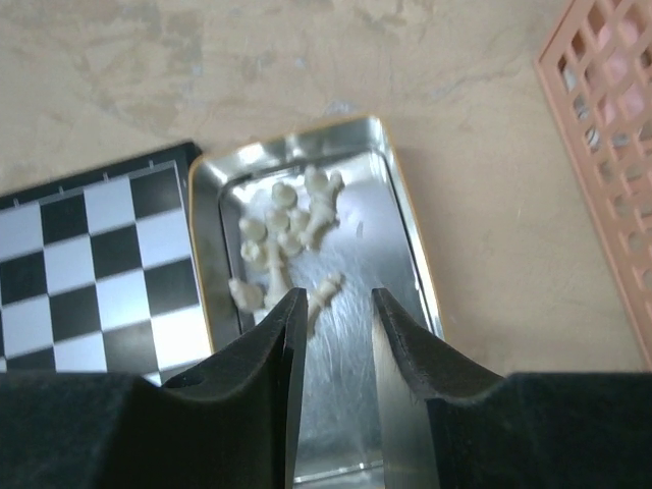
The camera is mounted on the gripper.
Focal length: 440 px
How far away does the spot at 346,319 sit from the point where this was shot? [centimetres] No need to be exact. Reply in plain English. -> Approximately 27 centimetres.
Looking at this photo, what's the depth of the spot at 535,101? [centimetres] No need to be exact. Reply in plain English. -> I'd estimate 29 centimetres.
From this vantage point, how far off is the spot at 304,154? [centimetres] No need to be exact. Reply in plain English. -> Around 28 centimetres.
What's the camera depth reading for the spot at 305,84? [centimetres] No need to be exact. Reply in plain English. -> 31 centimetres, roughly.
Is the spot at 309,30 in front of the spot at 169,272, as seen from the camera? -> No
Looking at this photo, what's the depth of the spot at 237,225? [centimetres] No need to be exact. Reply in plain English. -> That's 29 centimetres.
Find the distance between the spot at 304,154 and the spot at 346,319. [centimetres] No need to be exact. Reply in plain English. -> It comes to 11 centimetres.
